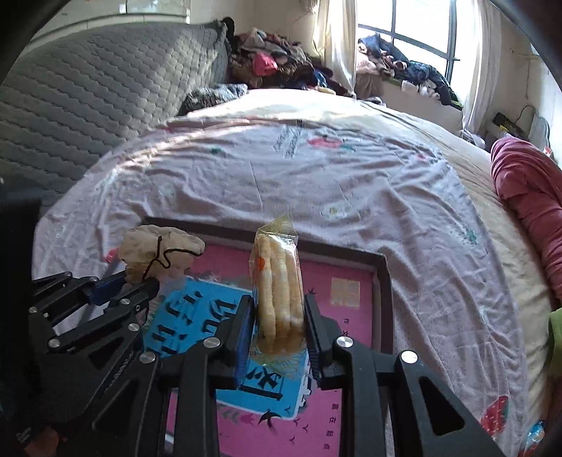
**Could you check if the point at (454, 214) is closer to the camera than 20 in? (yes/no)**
Yes

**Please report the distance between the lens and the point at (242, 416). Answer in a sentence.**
The z-distance from the camera to the point at (242, 416) is 13.7 cm.

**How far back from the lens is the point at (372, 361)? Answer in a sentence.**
The distance from the camera to the point at (372, 361) is 6.2 cm.

